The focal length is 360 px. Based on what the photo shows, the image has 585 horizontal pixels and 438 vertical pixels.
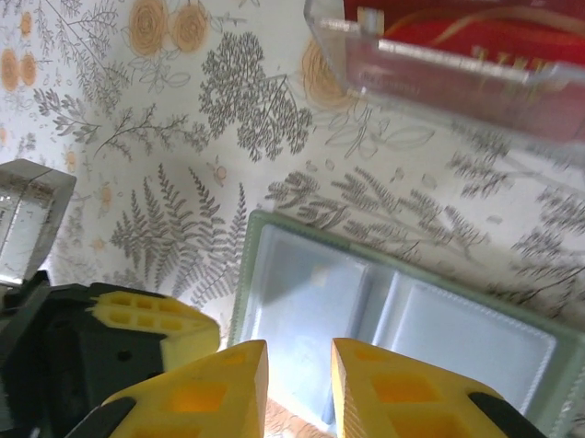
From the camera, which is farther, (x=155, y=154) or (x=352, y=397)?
(x=155, y=154)

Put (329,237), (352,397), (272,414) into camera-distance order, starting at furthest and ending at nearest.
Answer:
(272,414) > (329,237) > (352,397)

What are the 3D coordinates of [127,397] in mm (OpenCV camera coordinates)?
(-30, 32, 64)

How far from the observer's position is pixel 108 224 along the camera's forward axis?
0.287 metres

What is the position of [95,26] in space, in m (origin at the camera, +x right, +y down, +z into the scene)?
(-0.148, -0.145, 0.268)

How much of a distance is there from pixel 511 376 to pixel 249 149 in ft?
0.529

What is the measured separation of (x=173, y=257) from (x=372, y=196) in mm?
149

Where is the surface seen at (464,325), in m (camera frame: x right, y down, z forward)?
(0.069, 0.043, 0.143)

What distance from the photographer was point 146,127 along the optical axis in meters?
0.249

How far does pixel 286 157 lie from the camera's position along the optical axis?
0.189 metres

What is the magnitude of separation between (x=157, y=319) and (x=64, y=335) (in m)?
0.039

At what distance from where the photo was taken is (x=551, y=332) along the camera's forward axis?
129 millimetres

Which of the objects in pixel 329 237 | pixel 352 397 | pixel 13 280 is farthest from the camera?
pixel 329 237

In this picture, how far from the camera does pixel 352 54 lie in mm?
142

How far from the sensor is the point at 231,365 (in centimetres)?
7.6

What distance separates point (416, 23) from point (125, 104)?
8.44 inches

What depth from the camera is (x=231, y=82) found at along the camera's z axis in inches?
8.01

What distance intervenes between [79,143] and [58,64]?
71mm

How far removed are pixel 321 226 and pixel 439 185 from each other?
0.198ft

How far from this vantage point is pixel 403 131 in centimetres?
15.5

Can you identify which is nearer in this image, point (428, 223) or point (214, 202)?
point (428, 223)

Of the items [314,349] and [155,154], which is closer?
[314,349]

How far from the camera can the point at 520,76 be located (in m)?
0.107
